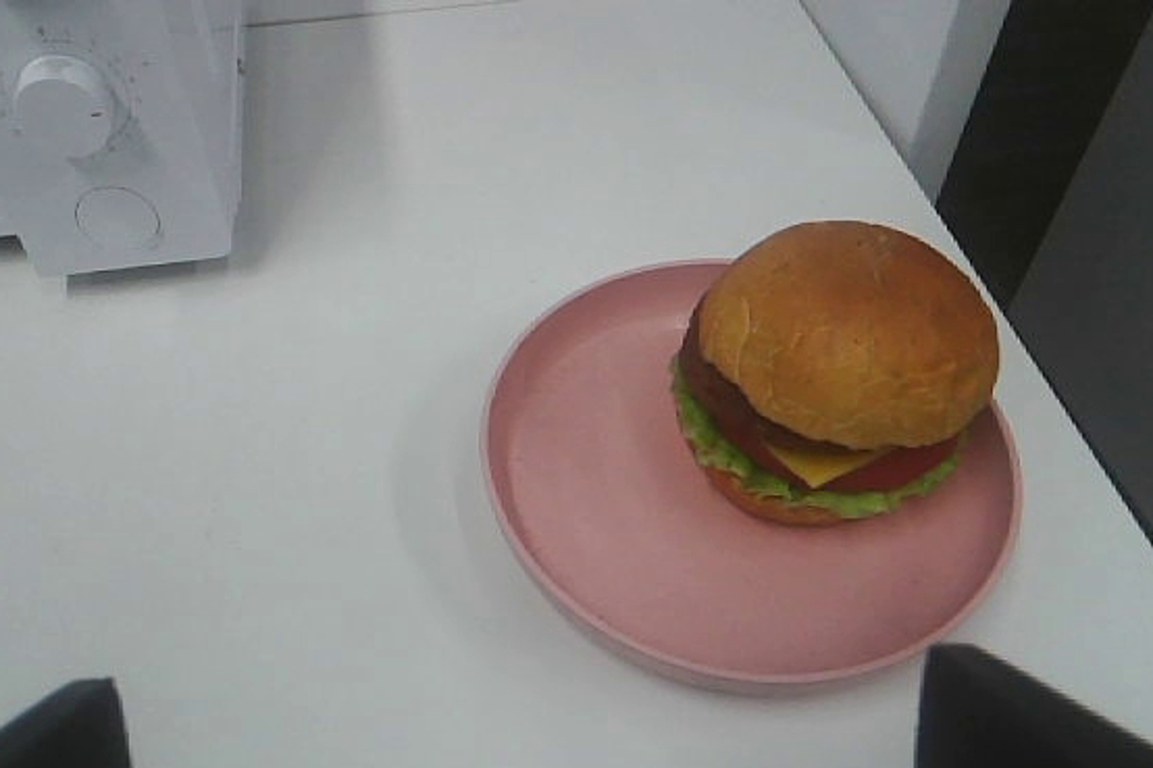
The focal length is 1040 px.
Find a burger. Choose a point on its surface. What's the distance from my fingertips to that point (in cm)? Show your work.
Where the fingertips would meet: at (509, 732), depth ≈ 12.0 cm
Burger: at (839, 367), depth ≈ 35.4 cm
Ahead = object depth - fingertip depth = 35.4 - 12.0 = 23.4 cm
Right of the fingertips ≈ 11.2 cm
Down from the fingertips ≈ -6.3 cm
Total distance = √(ahead² + right² + down²) = √(23.4² + 11.2² + (-6.3)²) = 26.7 cm
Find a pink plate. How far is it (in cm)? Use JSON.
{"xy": [621, 502], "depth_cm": 42.0}
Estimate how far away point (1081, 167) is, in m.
1.307
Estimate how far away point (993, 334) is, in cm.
37.4
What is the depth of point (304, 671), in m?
0.382
